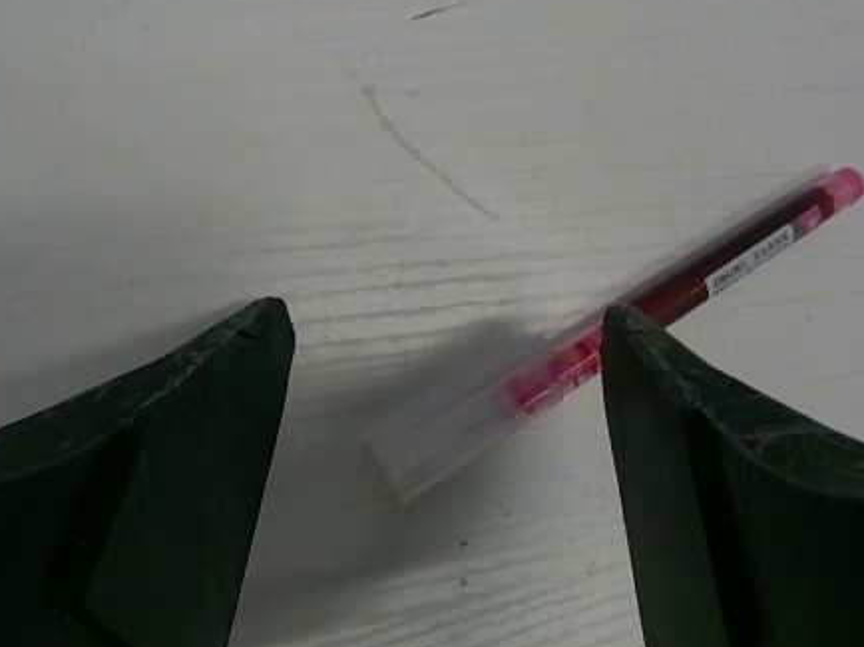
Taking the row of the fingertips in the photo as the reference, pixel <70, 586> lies below it.
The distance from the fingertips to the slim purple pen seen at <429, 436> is 2.8 cm.
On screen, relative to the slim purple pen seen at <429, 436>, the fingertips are higher.
